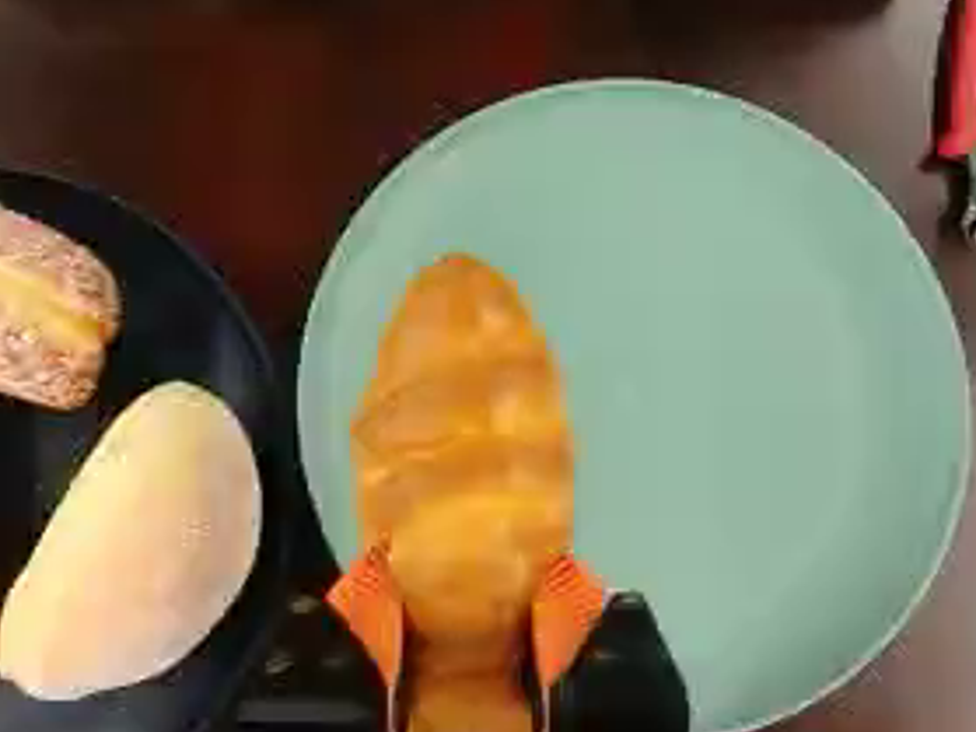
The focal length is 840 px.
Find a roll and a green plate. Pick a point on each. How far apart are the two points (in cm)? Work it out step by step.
Roll: pixel (138, 544), depth ≈ 26.9 cm
Green plate: pixel (785, 425), depth ≈ 33.3 cm
Offset in the image plane ≈ 23.6 cm
Depth offset = 33.3 - 26.9 = 6.4 cm
Straight-line distance = √(offset in the image plane² + depth offset²) = √(23.6² + 6.4²) = 24.5 cm
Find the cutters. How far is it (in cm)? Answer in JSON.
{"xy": [963, 82], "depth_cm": 35.4}
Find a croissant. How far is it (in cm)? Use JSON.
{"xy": [470, 425], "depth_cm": 17.1}
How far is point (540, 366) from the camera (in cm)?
17.8
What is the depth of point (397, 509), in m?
0.171
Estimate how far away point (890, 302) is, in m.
0.334
